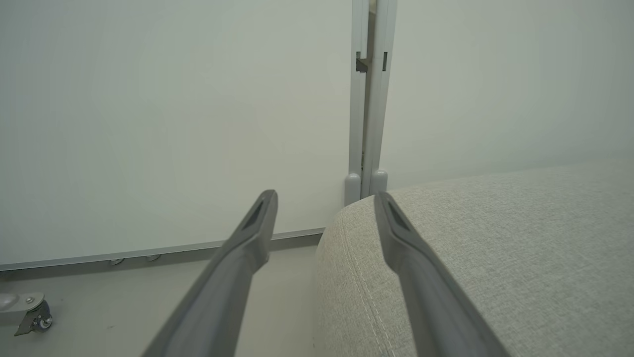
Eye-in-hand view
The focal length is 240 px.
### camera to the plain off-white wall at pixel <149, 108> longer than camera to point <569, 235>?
Yes.

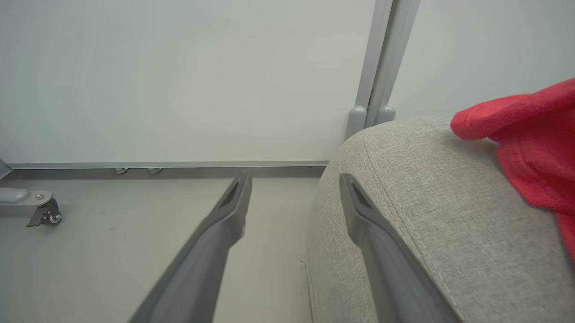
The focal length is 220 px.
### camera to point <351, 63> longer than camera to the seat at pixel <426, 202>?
Yes.

